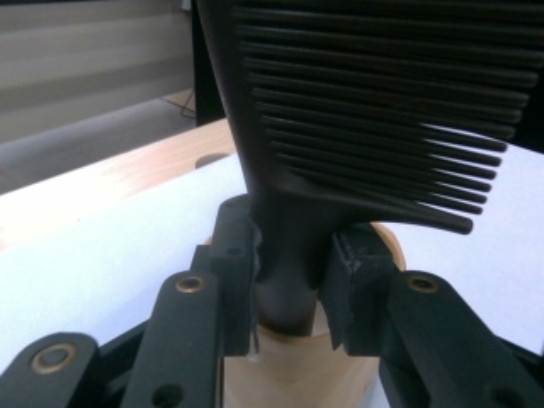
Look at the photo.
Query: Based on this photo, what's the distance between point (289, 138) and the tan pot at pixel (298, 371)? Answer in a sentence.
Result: Point (289, 138) and the tan pot at pixel (298, 371) are 58 millimetres apart.
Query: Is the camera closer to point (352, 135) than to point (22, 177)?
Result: Yep.
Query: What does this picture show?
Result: It shows a robotic-style gripper holding a black comb by its handle at a tan container on a table.
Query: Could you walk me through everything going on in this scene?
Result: A dark gripper with two jaws is closed around the handle of a black, wide-toothed comb, holding it upright over a tan, rounded container. Beneath them is a white surface on a light wooden table. In the background there is a pale wall, a grey floor and a thin dark cable.
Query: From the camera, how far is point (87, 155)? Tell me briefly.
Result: Point (87, 155) lies at roughly 1519 millimetres from the camera.
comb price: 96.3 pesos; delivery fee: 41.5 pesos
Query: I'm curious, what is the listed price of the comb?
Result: The comb is listed at 96.3 pesos.
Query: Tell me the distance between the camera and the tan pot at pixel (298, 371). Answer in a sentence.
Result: In this image, the depth of the tan pot at pixel (298, 371) is roughly 93 millimetres.
